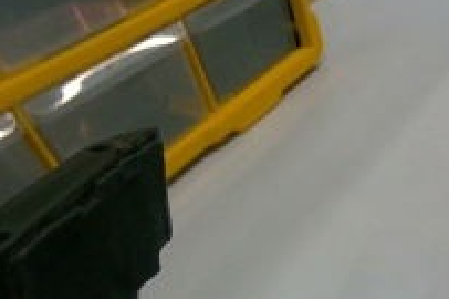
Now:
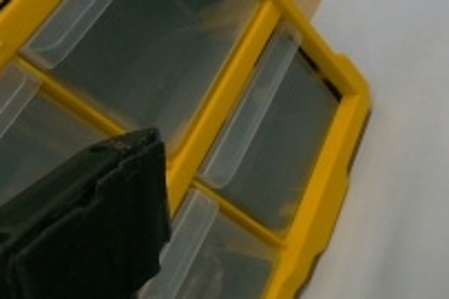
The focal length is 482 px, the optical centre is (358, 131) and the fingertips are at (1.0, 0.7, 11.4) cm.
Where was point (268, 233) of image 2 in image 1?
[209, 93]
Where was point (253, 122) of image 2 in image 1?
[233, 9]
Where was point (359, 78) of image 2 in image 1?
[318, 36]
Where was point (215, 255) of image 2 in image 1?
[156, 85]
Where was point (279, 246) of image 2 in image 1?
[211, 109]
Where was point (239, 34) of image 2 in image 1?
out of view
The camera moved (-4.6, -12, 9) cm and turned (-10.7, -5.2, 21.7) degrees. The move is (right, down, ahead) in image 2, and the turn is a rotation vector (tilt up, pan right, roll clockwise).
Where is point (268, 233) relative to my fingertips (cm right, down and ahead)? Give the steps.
Match in image 1: (209, 93)
Lens distortion: small
With the camera's turn undone = (209, 93) rotated by (10.7, 5.2, -21.7) degrees = (232, 55)
Disparity in y = 55 − 233 = -178 px
Pixels from centre = 55 − 131 = -76 px
Depth = (focal length × move down − pixels from centre × move ahead) ÷ disparity = (482 × (-12) − (-76) × 9) ÷ (-178) = (-5784 − (-684)) ÷ (-178) = -5100 ÷ (-178) = 28.7 cm
Right of the camera = (x − centre x) × depth ÷ focal length = (268 − 358) × 28.7 ÷ 482 = -5.4 cm
Down from the camera = (y − centre y) × depth ÷ focal length = (233 − 131) × 28.7 ÷ 482 = 6.1 cm
Offset = (right, down, depth) − fingertips = (-5.4, 6.1, 28.7) − (1.0, 0.7, 11.4) = (-6.4, 5.4, 17.3) cm
Is that point where the fingertips would close? no
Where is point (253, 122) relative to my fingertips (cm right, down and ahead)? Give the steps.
Match in image 1: (233, 9)
Lens distortion: small
With the camera's turn undone = (233, 9) rotated by (10.7, 5.2, -21.7) degrees = (218, -36)
Disparity in y = -36 − 122 = -158 px
Pixels from centre = -36 − 131 = -167 px
Depth = (focal length × move down − pixels from centre × move ahead) ÷ disparity = (482 × (-12) − (-167) × 9) ÷ (-158) = (-5784 − (-1503)) ÷ (-158) = -4281 ÷ (-158) = 27.1 cm
Right of the camera = (x − centre x) × depth ÷ focal length = (253 − 358) × 27.1 ÷ 482 = -5.9 cm
Down from the camera = (y − centre y) × depth ÷ focal length = (122 − 131) × 27.1 ÷ 482 = -0.5 cm
Offset = (right, down, depth) − fingertips = (-5.9, -0.5, 27.1) − (1.0, 0.7, 11.4) = (-6.9, -1.2, 15.7) cm
Is that point where the fingertips would close? no
